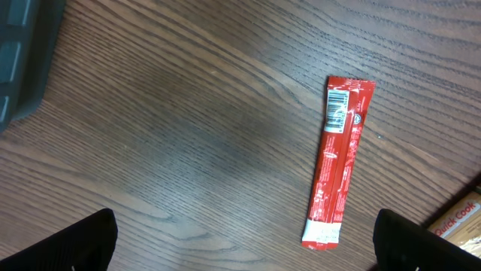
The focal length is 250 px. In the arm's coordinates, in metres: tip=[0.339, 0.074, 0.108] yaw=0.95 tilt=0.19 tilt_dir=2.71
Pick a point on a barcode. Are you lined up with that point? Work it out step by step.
Barcode: at (338, 96)
Spot straight below the gripper: (245, 138)
Error right in the picture: about 0.071 m
Error up in the picture: about 0.038 m
Picture right, in the arm's axes = (cos(yaw), sin(yaw)) = (cos(0.95), sin(0.95)) = (0.582, 0.813)
Picture up, in the arm's axes = (-sin(yaw), cos(yaw)) = (-0.813, 0.582)
Move = error right * picture right + error up * picture up = 0.071 * (0.582, 0.813) + 0.038 * (-0.813, 0.582) = (0.010, 0.080) m
New position = tip + move = (0.339, 0.074) + (0.010, 0.080) = (0.349, 0.154) m
Distance to move = sqrt(0.010^2 + 0.080^2) = 0.081 m
Lined up (within 0.02 m)? 0.081 >= 0.02, so no
